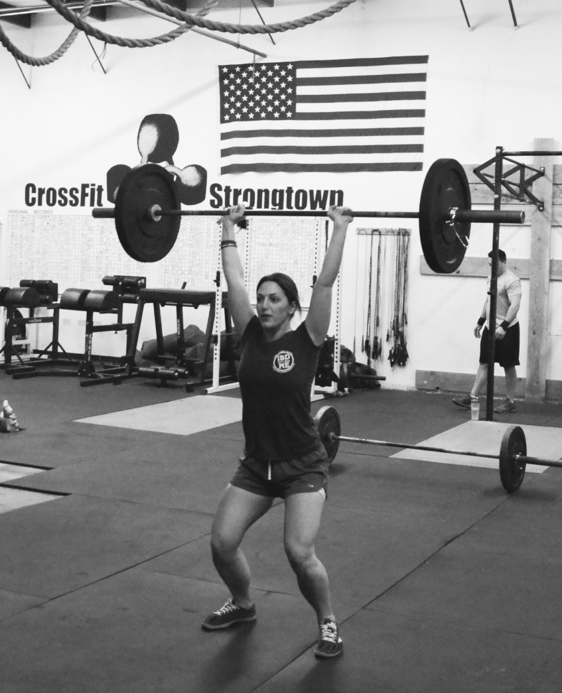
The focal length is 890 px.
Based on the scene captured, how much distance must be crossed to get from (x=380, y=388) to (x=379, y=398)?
603 mm

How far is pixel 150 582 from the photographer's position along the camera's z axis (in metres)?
3.29

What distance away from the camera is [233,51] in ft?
29.7

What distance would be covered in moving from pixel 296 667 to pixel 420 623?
0.54 meters

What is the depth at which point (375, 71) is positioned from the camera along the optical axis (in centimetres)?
843

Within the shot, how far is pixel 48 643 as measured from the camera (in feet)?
8.89

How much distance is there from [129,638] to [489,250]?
607 cm

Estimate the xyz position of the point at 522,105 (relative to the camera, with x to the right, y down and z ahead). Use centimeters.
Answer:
(216, -215, 794)

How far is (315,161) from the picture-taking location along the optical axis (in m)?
8.78

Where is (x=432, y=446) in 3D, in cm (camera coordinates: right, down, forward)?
(89, 59, 523)

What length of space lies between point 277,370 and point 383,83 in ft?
20.8

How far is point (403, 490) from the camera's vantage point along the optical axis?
4816 millimetres

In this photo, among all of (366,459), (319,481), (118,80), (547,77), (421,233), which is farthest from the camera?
(118,80)

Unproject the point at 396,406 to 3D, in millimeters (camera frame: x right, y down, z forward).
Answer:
(998, 522, 7668)

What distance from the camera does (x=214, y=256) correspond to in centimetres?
920

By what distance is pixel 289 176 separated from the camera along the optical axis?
8891mm

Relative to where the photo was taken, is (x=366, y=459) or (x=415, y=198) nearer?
(x=366, y=459)

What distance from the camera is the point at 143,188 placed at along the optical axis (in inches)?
149

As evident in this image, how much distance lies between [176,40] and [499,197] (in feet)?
15.4

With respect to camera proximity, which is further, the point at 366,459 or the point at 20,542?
the point at 366,459

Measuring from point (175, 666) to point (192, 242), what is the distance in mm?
7048

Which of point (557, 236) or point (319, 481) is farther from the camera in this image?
point (557, 236)

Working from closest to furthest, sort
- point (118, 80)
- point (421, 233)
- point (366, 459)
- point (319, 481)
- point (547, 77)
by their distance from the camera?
point (319, 481), point (421, 233), point (366, 459), point (547, 77), point (118, 80)
